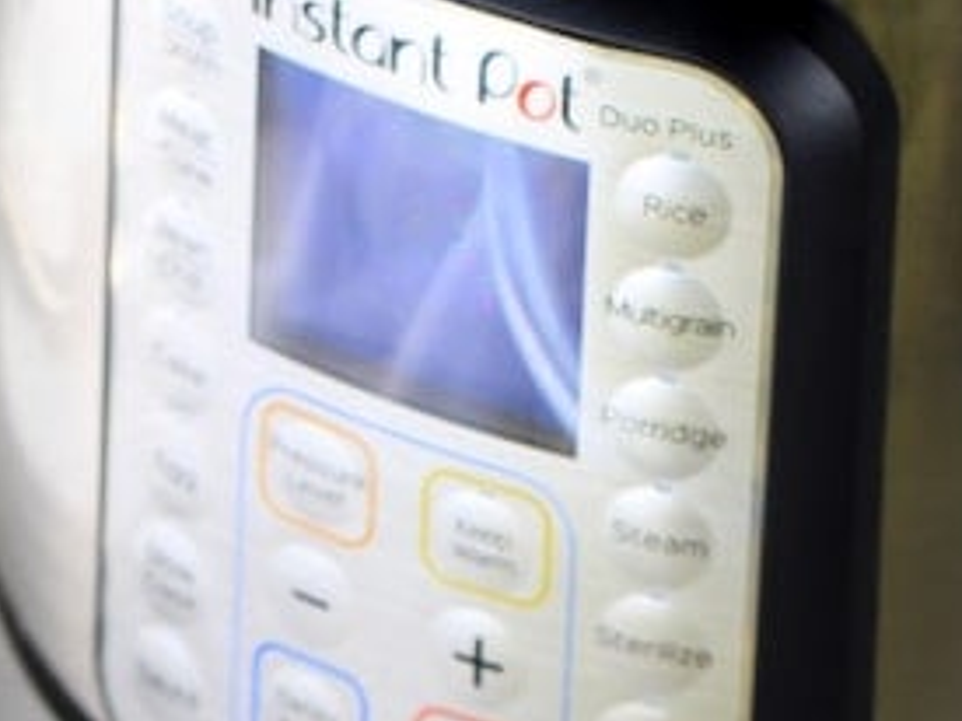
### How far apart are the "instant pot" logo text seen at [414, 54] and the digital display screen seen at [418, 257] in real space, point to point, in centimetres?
3.0

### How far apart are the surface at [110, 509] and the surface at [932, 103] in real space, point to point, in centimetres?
16.4

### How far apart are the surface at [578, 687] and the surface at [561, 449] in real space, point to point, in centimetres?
3.9

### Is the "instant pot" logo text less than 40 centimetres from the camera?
no

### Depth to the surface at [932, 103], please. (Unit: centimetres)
86.8

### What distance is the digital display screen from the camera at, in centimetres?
90.9

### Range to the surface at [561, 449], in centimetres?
91.4

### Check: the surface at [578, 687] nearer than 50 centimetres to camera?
no

